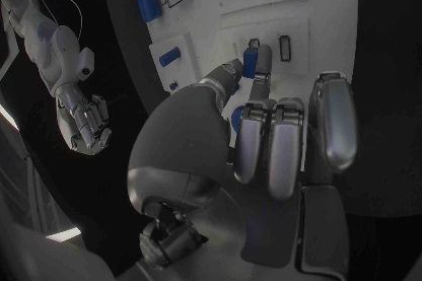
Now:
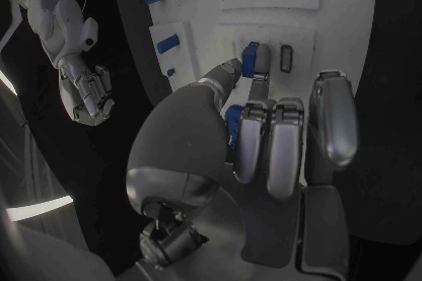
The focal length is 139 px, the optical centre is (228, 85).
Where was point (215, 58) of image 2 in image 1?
[217, 63]
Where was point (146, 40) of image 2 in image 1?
[146, 59]
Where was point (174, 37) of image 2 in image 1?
[175, 49]
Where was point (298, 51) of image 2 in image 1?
[295, 38]
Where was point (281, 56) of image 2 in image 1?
[280, 47]
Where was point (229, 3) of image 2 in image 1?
[227, 7]
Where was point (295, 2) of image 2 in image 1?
out of view
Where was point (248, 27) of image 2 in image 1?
[246, 27]
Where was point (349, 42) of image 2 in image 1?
[339, 21]
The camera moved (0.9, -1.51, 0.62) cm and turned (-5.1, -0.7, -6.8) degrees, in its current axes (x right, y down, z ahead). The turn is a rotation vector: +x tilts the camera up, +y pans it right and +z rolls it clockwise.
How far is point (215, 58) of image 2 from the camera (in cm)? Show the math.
Match in image 1: (217, 63)
Lens distortion: too large to triangulate
Depth ≈ 20.1 cm
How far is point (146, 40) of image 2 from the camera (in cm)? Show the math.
Match in image 1: (146, 59)
Lens distortion: too large to triangulate
Depth ≈ 34.5 cm
